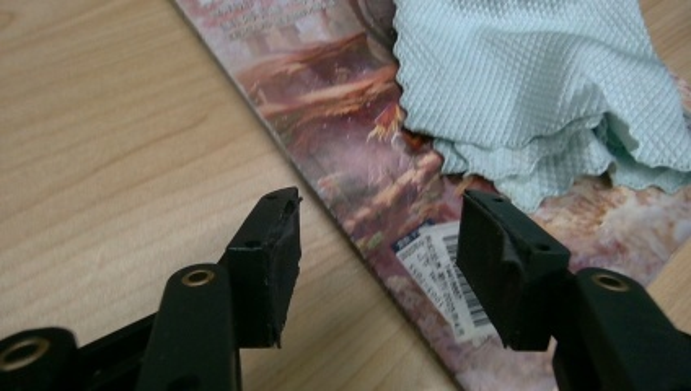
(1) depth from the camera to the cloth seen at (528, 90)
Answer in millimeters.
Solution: Approx. 164 mm.
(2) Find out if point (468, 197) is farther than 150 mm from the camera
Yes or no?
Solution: No.
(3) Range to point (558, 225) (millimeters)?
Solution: Approx. 136 mm.
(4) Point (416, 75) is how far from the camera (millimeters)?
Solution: Approx. 162 mm.
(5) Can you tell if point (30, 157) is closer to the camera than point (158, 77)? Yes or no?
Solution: Yes.
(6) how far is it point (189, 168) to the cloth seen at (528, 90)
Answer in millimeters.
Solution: Approx. 153 mm.
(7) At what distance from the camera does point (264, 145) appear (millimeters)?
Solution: Approx. 145 mm.
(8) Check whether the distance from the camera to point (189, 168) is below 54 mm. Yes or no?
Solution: No.
